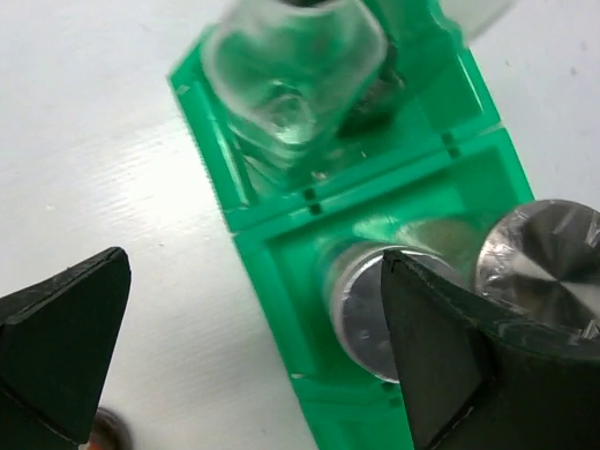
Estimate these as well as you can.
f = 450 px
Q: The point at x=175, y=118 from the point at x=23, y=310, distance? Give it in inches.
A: About 10.7 in, straight-line.
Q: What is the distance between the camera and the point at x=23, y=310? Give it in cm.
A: It's 8.8 cm away.
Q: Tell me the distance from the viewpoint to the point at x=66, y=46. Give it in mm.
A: Depth: 331 mm.
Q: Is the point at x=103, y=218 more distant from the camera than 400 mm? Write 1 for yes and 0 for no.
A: 0
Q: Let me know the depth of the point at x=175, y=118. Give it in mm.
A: It's roughly 337 mm from the lens.
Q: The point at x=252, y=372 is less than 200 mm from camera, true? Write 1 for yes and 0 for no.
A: 0
